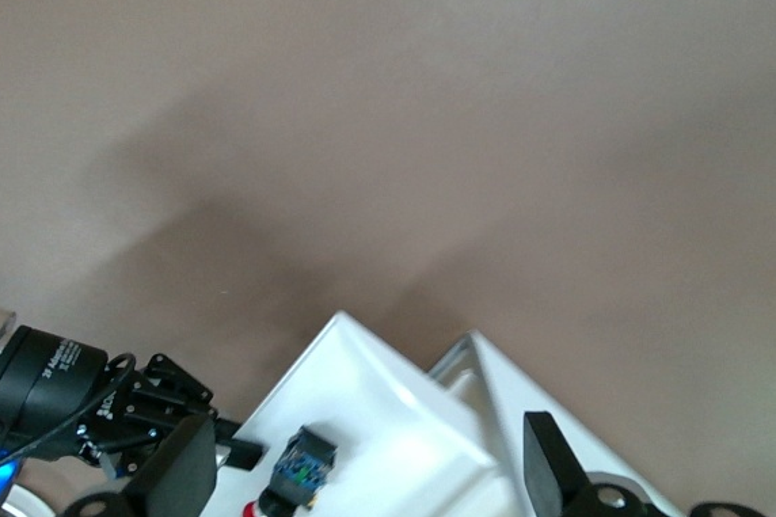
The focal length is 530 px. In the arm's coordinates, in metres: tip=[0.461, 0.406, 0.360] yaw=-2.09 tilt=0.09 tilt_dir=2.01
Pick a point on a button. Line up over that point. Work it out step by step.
Button: at (292, 481)
Spot straight below the gripper: (407, 223)
Gap right in the image: about -0.083 m
Gap up in the image: about -0.169 m
Image right, in the arm's axes = (cos(yaw), sin(yaw)) = (cos(-2.09), sin(-2.09)) = (-0.496, -0.868)
Image up, in the arm's axes = (-sin(yaw), cos(yaw)) = (0.868, -0.496)
Move = gap right * image right + gap up * image up = -0.083 * (-0.496, -0.868) + (-0.169) * (0.868, -0.496) = (-0.106, 0.156) m
Target = tip + move = (0.461, 0.406) + (-0.106, 0.156) = (0.355, 0.562) m
Length of the move = sqrt((-0.106)^2 + 0.156^2) = 0.189 m
Lined up before the move (within 0.02 m)? 0.189 >= 0.02, so no
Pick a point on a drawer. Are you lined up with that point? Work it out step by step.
Drawer: at (373, 379)
Spot straight below the gripper: (407, 223)
Gap right in the image: about -0.022 m
Gap up in the image: about -0.098 m
Image right, in the arm's axes = (cos(yaw), sin(yaw)) = (cos(-2.09), sin(-2.09)) = (-0.496, -0.868)
Image up, in the arm's axes = (-sin(yaw), cos(yaw)) = (0.868, -0.496)
Move = gap right * image right + gap up * image up = -0.022 * (-0.496, -0.868) + (-0.098) * (0.868, -0.496) = (-0.074, 0.068) m
Target = tip + move = (0.461, 0.406) + (-0.074, 0.068) = (0.387, 0.474) m
Length of the move = sqrt((-0.074)^2 + 0.068^2) = 0.100 m
Lined up (within 0.02 m)? 0.100 >= 0.02, so no
